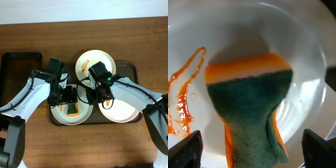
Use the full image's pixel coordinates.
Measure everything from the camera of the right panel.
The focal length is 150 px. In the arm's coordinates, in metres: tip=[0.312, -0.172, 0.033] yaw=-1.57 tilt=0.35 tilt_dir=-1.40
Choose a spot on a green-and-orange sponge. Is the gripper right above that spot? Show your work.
Green-and-orange sponge: at (250, 105)
Spot straight below the gripper: (248, 130)
Gap right in the image ≈ 0.002 m
Gap up in the image ≈ 0.019 m
Image right, in the arm's axes = (cos(yaw), sin(yaw)) = (cos(-1.57), sin(-1.57)) = (0.001, -1.000)
Image up, in the arm's axes = (-sin(yaw), cos(yaw)) = (1.000, 0.001)
Move = gap right × image right + gap up × image up = 0.002 × (0.001, -1.000) + 0.019 × (1.000, 0.001) = (0.019, -0.002) m
New position = tip + move = (0.312, -0.172) + (0.019, -0.002) = (0.331, -0.174) m
Distance to move = √(0.019² + (-0.002)²) = 0.019 m
Lined up (within 0.02 m)? 0.019 < 0.02, so yes
